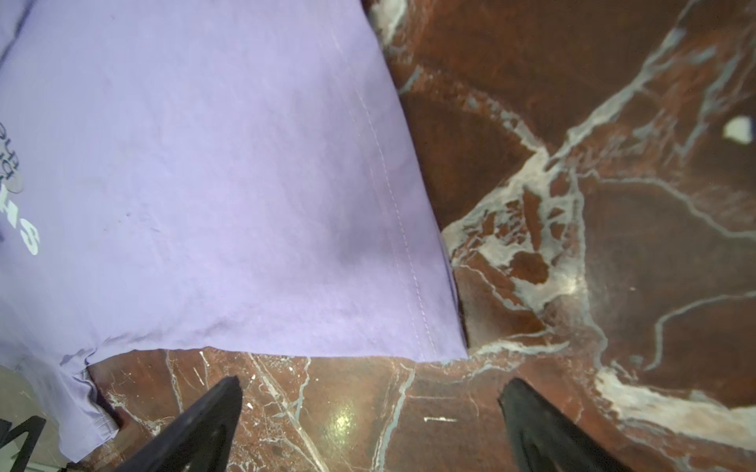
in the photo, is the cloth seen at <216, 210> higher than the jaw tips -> Yes.
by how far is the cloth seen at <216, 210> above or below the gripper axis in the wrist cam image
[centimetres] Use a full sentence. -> In the gripper's frame, the cloth seen at <216, 210> sits relative to its pointing line, up or down, at 3.1 centimetres up.
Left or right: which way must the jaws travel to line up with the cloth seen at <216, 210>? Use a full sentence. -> The cloth seen at <216, 210> lies to the gripper's left.
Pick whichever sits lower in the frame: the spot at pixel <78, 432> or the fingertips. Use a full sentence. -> In the frame, the spot at pixel <78, 432> appears lower than the fingertips.
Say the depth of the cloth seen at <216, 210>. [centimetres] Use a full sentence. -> The cloth seen at <216, 210> sits 15.4 centimetres from the camera.
